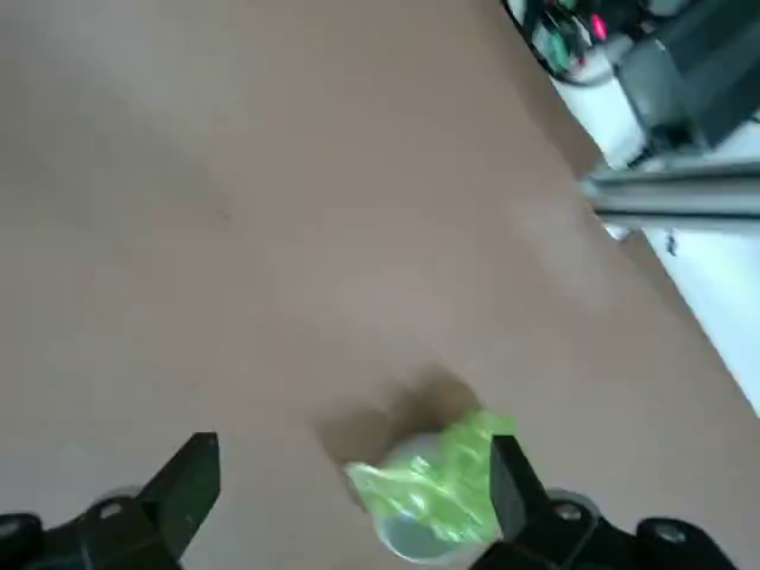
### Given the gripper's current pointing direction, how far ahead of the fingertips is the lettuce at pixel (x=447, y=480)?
226 millimeters.

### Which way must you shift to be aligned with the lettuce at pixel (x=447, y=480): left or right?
Right.

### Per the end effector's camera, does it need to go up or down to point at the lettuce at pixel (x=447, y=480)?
Down.

